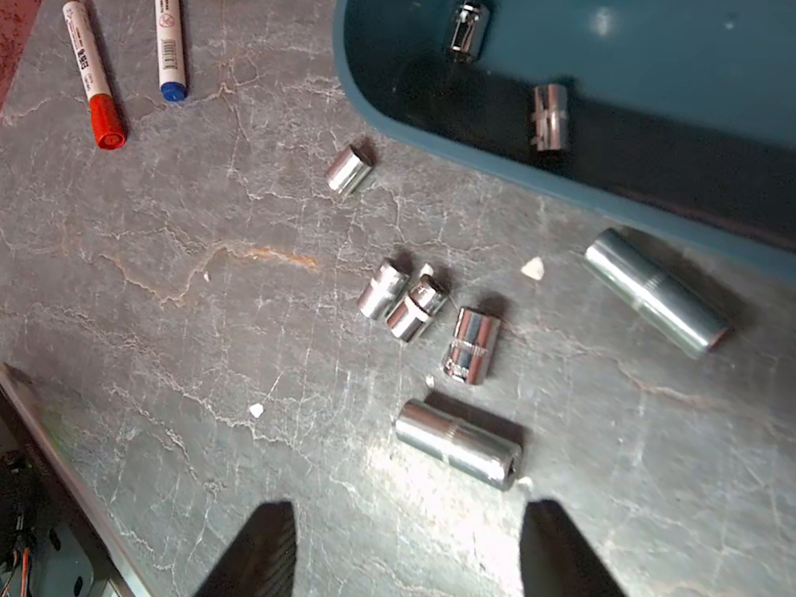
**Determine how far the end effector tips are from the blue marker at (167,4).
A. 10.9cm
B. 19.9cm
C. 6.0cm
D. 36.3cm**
D. 36.3cm

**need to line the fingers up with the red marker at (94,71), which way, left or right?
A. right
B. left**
B. left

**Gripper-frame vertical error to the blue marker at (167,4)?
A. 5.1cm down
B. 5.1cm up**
B. 5.1cm up

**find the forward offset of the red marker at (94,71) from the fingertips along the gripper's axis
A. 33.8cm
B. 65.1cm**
A. 33.8cm

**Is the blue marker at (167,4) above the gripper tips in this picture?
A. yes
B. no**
A. yes

